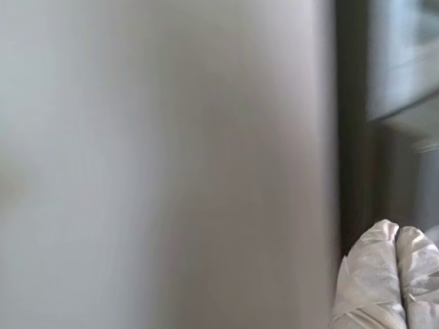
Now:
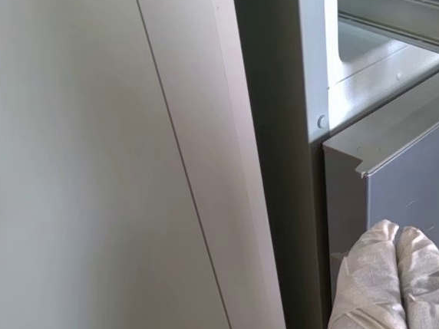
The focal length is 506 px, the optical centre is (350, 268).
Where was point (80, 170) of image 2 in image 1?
[176, 124]
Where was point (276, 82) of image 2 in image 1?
[348, 61]
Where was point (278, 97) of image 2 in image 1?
[348, 75]
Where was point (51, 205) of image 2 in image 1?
[150, 153]
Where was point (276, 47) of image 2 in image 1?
[352, 28]
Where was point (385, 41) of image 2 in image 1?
out of view
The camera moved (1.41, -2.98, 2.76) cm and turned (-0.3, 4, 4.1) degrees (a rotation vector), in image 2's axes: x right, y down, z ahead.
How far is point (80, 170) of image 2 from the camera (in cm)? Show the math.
Same point in image 1: (176, 124)
Lens distortion: small
Corrected for the turn = (176, 124) rotated by (0.3, -4, -4.1) degrees = (125, 132)
Disparity in x = 125 - 80 = 45 px
Pixels from centre = 125 - 350 = -225 px
Depth = (focal length * move right - pixels from centre * move ahead) / disparity = (506 * 1.41 - (-225) * 2.76) / 45 = (713.46 - (-621)) / 45 = 1334.46 / 45 = 29.7 cm
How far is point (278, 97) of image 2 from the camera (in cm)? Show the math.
Same point in image 1: (348, 75)
Lens distortion: small
Corrected for the turn = (348, 75) rotated by (0.3, -4, -4.1) degrees = (299, 73)
Disparity in y = 73 - 97 = -24 px
Pixels from centre = 73 - 268 = -195 px
Depth = (focal length * move down - pixels from centre * move ahead) / disparity = (506 * (-2.98) - (-195) * 2.76) / (-24) = (-1507.88 - (-538.2)) / (-24) = -969.68 / (-24) = 40.4 cm
